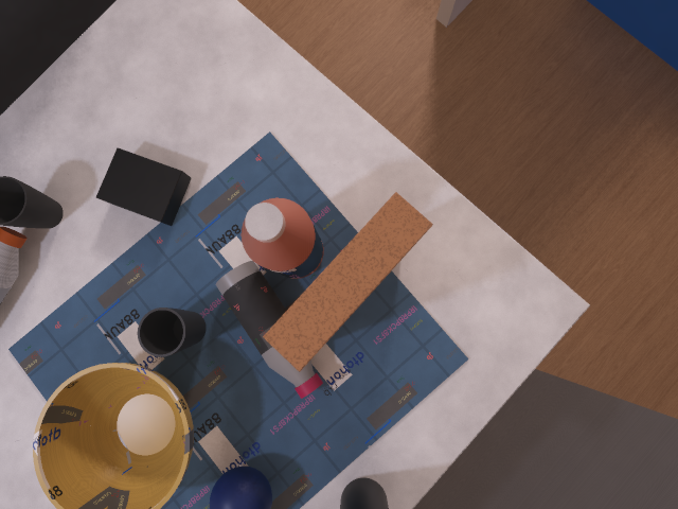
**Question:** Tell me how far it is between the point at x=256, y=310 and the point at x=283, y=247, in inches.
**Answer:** 5.3 inches

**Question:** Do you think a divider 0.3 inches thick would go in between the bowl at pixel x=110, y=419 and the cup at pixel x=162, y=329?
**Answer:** yes

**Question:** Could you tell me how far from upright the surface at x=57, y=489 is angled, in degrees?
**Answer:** 8 deg

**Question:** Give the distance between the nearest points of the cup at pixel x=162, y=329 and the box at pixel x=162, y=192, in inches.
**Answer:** 4.1 inches

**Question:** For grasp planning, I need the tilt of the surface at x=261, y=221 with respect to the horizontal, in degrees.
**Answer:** 0 deg

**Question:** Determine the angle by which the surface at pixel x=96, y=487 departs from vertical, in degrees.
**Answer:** 28 deg

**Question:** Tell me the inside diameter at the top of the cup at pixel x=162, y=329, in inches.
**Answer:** 1.8 inches

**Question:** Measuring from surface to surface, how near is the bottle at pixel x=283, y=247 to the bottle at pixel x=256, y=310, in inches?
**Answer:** 0.5 inches

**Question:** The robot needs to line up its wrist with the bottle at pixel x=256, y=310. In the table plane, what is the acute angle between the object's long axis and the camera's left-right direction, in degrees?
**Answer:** 56 deg

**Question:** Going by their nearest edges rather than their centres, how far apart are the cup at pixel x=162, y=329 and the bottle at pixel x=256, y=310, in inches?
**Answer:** 1.5 inches

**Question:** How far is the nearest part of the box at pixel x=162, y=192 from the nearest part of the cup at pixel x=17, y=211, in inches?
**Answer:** 2.2 inches

